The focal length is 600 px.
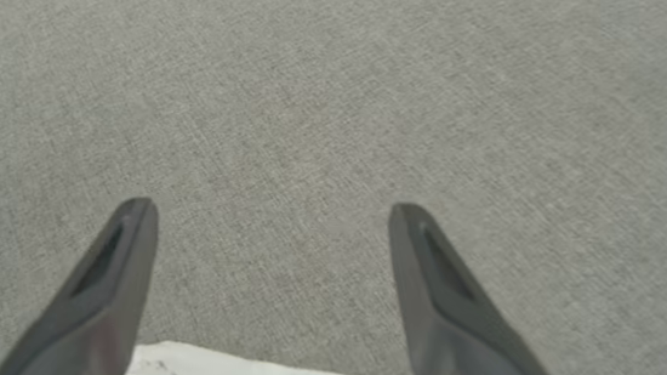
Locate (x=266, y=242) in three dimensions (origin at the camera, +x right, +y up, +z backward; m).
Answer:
(-0.024, -0.019, -0.208)

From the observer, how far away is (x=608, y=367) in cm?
18.2

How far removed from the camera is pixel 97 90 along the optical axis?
0.852 ft

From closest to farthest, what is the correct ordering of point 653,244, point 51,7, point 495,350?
point 495,350
point 653,244
point 51,7

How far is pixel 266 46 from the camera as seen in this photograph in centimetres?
27.0

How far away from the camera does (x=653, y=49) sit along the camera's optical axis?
0.269 metres

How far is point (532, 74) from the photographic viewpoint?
25.4cm

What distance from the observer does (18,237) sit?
216 millimetres

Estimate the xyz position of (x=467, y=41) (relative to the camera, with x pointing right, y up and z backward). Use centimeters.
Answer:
(5.8, 6.3, -26.7)

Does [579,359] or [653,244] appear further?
[653,244]

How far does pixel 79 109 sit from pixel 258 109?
8.2 centimetres

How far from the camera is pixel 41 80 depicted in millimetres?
267

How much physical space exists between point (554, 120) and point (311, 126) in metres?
0.092

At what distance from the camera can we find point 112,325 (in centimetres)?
8.0

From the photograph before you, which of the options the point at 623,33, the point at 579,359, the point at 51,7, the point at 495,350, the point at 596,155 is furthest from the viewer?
the point at 51,7

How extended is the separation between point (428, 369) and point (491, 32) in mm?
214

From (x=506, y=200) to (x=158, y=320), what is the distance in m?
0.125

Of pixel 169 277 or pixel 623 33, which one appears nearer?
pixel 169 277

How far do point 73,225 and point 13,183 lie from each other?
0.127 ft

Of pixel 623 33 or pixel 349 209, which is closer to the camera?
pixel 349 209

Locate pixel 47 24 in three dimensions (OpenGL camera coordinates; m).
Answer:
(-0.149, 0.085, -0.293)

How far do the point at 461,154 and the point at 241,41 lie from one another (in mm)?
114

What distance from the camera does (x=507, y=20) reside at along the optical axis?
0.278 m
